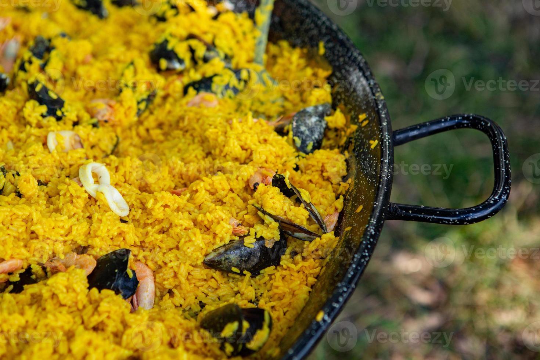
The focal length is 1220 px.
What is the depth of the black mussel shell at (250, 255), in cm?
93.8
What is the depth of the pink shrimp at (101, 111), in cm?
102.4
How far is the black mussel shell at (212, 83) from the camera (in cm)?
105.1
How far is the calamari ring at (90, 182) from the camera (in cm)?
96.5
